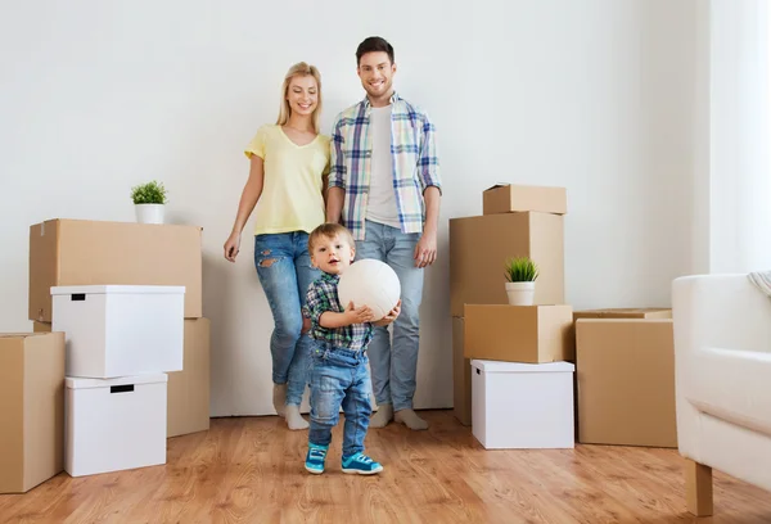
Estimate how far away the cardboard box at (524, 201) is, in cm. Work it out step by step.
Endpoints: (482, 199), (566, 199)
Real span ≈ 32.5 cm
Apparent span = 566 - 482 = 84 px
Focal length ≈ 710 px
Depth = focal length × real span / apparent span = 710 × 32.5 / 84 = 274.7 cm
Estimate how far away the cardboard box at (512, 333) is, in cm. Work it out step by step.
Endpoints: (462, 333), (574, 335)
Real span ≈ 38.7 cm
Apparent span = √((574 - 462)² + (335 - 333)²) = 112 px
Depth = focal length × real span / apparent span = 710 × 38.7 / 112 = 245.3 cm
